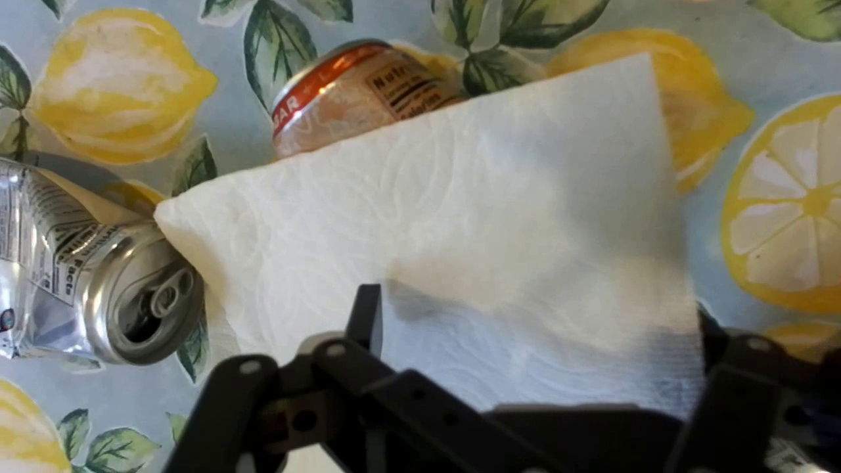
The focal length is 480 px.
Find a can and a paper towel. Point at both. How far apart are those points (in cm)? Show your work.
Can: at (366, 87), depth ~ 15.0 cm
Paper towel: at (495, 205), depth ~ 13.8 cm
Gap across the image ~ 5.4 cm
Depth gap = 15.0 - 13.8 = 1.2 cm
Total distance = sqrt(gap across the image**2 + depth gap**2) = sqrt(5.4**2 + 1.2**2) = 5.5 cm
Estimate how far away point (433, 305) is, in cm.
15.6
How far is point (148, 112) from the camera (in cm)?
21.8
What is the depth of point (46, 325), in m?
0.184
